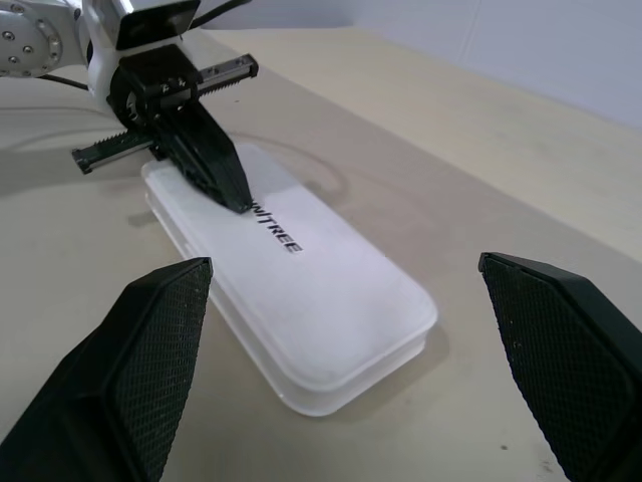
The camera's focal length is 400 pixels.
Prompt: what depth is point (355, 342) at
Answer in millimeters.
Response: Depth: 177 mm.

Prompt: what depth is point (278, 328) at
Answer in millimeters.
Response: Depth: 177 mm.

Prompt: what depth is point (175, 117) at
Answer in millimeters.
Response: Depth: 237 mm.

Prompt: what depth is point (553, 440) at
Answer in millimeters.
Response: Depth: 72 mm.

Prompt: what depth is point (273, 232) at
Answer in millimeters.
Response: Depth: 227 mm.

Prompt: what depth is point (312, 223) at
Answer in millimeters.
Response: Depth: 236 mm.

